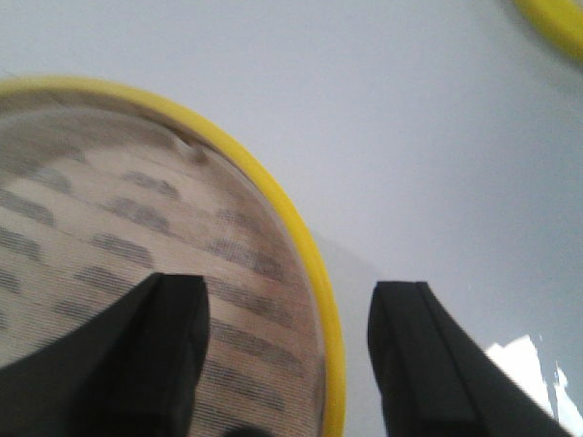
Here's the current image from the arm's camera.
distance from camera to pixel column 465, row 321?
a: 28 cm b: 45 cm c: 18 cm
a: 28 cm
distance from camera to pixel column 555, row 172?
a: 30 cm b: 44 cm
a: 30 cm
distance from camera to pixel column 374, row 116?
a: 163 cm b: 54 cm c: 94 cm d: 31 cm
d: 31 cm
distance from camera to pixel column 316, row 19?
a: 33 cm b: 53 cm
a: 33 cm
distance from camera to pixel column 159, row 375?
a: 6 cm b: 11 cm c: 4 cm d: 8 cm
d: 8 cm
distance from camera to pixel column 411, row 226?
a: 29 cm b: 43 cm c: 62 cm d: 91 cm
a: 29 cm
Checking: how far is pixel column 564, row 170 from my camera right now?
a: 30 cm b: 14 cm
a: 30 cm
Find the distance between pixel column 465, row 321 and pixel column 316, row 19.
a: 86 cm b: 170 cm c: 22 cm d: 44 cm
c: 22 cm
